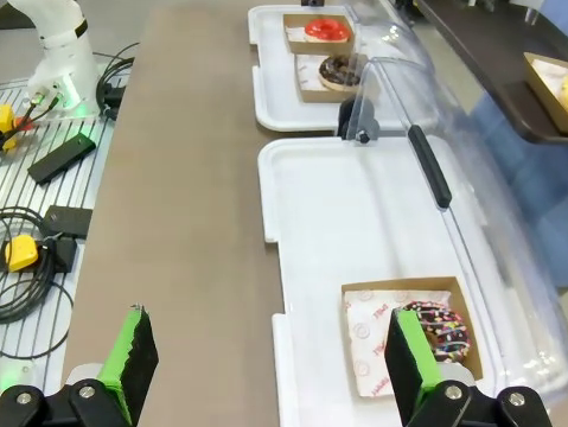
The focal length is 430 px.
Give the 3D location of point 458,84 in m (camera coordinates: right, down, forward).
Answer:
(1.054, -0.754, 2.354)

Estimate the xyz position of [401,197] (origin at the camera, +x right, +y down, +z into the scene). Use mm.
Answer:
(166, -22, 592)

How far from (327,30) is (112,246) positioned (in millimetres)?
617

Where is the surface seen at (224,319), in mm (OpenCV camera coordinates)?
(-66, 121, 474)

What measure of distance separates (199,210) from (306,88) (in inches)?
12.61

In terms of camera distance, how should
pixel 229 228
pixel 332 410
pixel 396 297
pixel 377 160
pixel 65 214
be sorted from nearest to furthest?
pixel 332 410 < pixel 396 297 < pixel 229 228 < pixel 377 160 < pixel 65 214

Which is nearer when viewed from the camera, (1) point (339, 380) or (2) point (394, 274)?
(1) point (339, 380)

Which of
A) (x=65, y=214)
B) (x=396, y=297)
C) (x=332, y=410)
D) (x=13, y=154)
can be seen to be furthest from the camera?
(x=13, y=154)

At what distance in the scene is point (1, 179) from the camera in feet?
2.562

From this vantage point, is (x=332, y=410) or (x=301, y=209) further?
(x=301, y=209)

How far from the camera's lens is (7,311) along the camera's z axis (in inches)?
23.17

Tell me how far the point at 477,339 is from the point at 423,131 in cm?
23.5

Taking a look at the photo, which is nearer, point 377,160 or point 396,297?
point 396,297

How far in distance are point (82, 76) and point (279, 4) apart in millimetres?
516

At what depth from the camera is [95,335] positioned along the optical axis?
0.449 m

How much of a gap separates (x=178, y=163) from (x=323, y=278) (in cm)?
28.1

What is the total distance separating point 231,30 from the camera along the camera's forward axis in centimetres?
89.6

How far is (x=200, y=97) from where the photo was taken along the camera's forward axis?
732mm

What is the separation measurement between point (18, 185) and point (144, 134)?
1.136 feet

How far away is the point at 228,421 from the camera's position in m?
0.400

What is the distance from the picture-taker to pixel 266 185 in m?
0.574

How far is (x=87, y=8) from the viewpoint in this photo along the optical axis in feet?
9.203

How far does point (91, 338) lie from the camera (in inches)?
17.54
